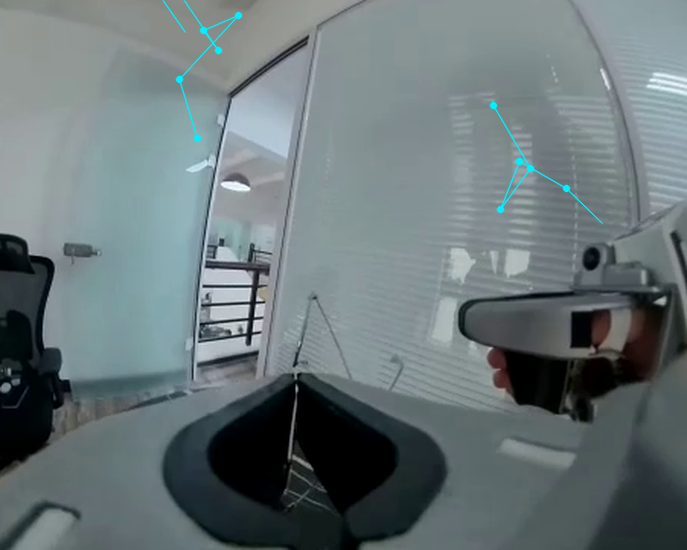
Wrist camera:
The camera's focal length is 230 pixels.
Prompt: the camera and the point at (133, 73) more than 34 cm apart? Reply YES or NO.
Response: YES

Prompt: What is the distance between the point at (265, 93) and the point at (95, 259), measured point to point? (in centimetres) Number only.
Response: 164.6

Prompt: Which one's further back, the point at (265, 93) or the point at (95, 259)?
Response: point at (265, 93)

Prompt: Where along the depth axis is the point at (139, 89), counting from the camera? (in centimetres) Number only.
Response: 83.9

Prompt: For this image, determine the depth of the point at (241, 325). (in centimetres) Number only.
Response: 230.8

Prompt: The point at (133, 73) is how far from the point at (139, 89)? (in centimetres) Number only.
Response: 12.3

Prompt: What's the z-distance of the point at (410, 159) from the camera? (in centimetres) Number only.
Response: 65.4

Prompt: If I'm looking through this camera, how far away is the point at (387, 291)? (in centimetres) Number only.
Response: 68.9

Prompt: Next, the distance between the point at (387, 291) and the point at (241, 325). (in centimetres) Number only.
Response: 209.0

